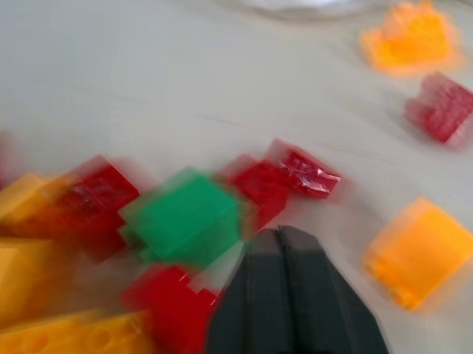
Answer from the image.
The true width of the green block at (186, 223) is 4.3 cm.
